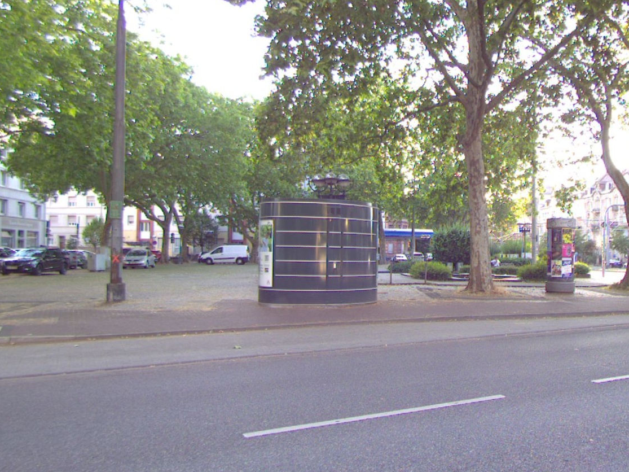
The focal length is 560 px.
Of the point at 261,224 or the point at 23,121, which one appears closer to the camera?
the point at 261,224

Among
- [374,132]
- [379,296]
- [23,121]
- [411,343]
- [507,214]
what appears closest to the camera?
[411,343]

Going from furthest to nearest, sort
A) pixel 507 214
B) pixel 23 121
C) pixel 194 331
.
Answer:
pixel 507 214
pixel 23 121
pixel 194 331

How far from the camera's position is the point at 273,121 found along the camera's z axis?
22117 mm

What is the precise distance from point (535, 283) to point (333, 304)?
12.0m

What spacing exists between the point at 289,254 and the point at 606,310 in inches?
351

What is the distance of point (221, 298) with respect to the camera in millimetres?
15902

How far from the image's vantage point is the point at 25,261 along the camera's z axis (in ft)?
103

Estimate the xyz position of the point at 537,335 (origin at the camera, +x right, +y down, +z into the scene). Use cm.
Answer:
(437, 189, 1039)

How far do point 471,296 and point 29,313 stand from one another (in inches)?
459

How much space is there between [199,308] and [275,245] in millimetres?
2411

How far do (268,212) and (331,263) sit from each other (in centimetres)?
207

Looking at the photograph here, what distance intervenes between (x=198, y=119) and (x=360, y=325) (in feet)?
108

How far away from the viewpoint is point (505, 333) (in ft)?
35.0

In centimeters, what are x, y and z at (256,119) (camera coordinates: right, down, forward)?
(-190, -383, 1965)

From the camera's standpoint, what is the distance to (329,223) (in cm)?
1481

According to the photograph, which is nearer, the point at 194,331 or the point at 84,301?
the point at 194,331

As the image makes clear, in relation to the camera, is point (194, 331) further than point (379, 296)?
No

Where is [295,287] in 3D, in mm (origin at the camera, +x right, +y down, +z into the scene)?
(-460, 1289, 14675)

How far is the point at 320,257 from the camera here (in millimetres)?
14757

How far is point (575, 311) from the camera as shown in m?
14.6

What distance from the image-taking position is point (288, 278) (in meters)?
14.8

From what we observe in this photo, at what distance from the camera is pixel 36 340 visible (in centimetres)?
1063
